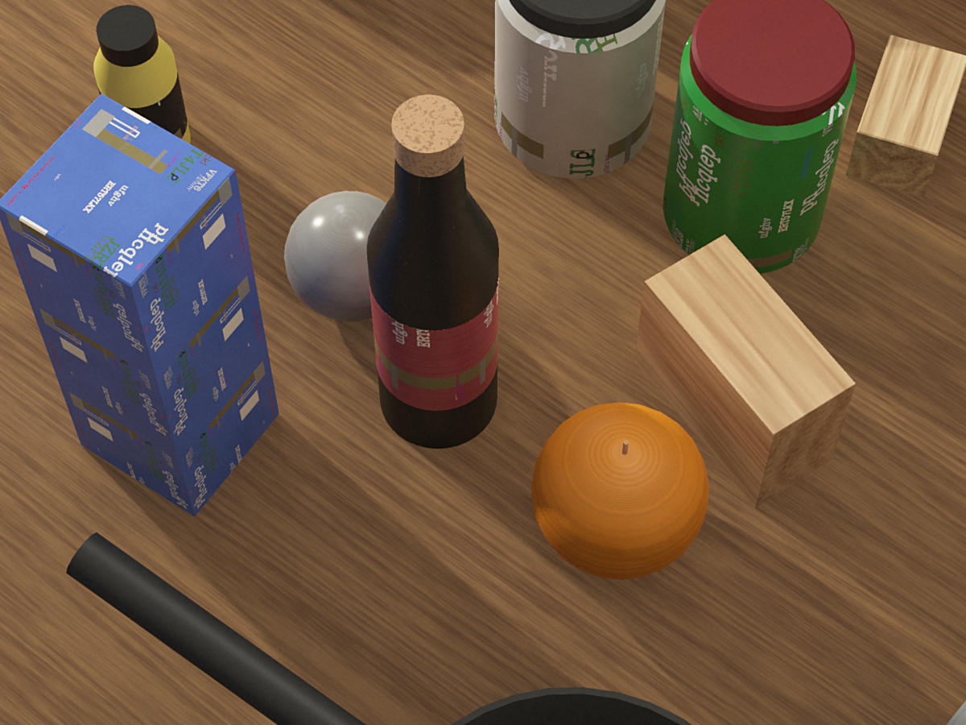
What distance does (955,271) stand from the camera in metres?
1.090

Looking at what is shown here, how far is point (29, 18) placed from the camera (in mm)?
1176

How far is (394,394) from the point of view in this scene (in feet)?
3.298

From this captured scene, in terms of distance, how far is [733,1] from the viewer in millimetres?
997

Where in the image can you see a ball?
(333,254)

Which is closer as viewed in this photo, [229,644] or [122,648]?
[229,644]

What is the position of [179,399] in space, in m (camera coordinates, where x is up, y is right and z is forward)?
(-0.017, -0.137, 0.931)

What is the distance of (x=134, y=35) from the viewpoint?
41.23 inches

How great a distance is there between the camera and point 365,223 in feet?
3.368

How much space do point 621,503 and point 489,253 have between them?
0.129 metres

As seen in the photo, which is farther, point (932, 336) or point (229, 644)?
point (932, 336)

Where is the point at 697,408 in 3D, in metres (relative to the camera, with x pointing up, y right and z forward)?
(-0.023, 0.106, 1.019)

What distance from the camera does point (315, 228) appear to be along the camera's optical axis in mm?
1028

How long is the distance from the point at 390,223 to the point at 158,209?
0.106 metres

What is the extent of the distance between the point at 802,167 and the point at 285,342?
0.279 metres

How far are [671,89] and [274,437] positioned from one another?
30.4 centimetres

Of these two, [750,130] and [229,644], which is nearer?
[229,644]

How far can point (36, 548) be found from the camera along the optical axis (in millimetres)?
1009
